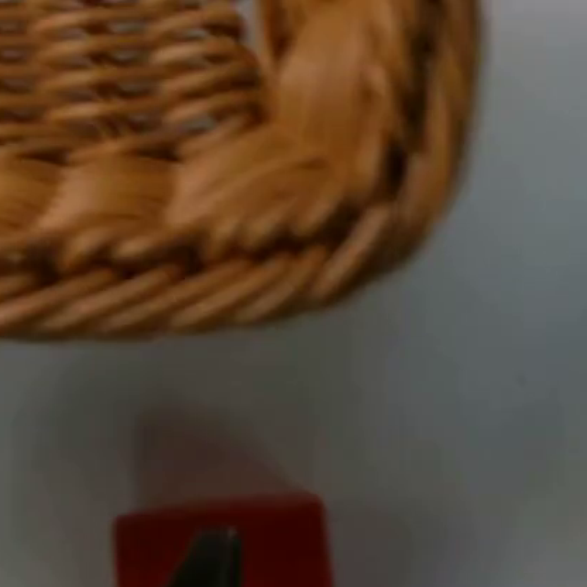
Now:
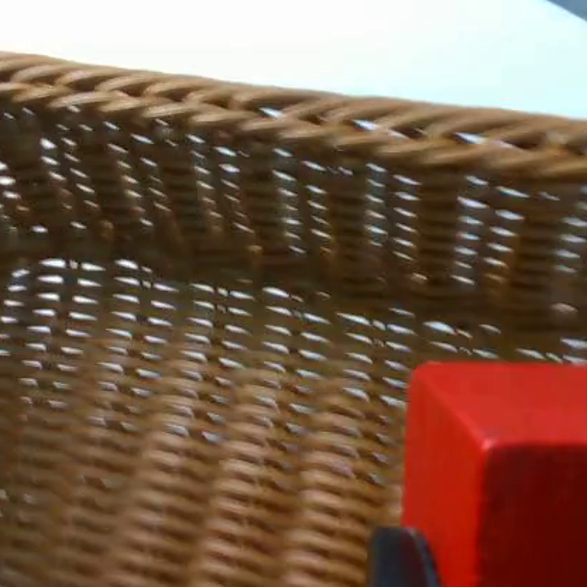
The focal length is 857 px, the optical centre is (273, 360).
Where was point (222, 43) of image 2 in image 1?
out of view
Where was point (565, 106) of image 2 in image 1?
out of view
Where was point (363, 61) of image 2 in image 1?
out of view
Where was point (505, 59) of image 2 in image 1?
out of view
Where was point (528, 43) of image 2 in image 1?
out of view
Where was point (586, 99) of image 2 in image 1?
out of view
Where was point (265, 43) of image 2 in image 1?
out of view
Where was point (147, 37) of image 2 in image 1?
out of view
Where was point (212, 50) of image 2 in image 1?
out of view
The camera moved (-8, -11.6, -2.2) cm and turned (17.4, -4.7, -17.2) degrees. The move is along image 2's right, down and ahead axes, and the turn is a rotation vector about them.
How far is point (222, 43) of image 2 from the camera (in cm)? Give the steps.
In image 1: out of view, so can't triangulate
Depth ≈ 42.1 cm
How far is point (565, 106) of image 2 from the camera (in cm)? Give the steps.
In image 1: out of view, so can't triangulate
Depth ≈ 40.8 cm
